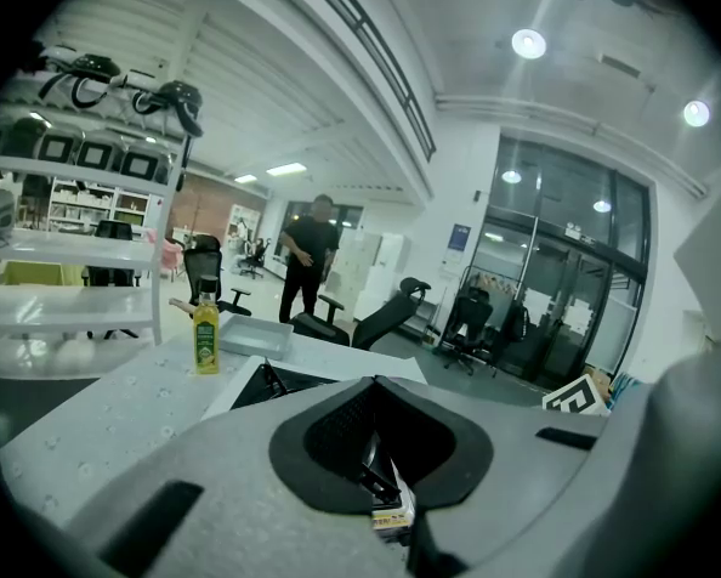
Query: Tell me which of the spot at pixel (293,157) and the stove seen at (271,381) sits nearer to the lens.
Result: stove seen at (271,381)
